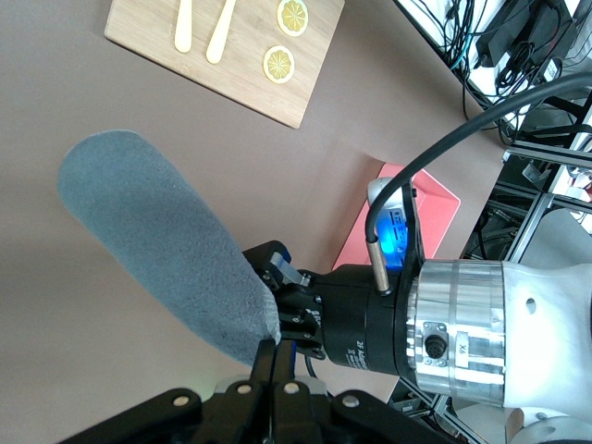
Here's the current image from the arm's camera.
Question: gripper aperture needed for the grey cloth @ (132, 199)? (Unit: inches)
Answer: 1.8 in

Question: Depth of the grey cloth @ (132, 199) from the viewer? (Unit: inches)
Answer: 6.4 in

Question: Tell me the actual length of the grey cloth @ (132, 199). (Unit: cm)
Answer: 12.6 cm

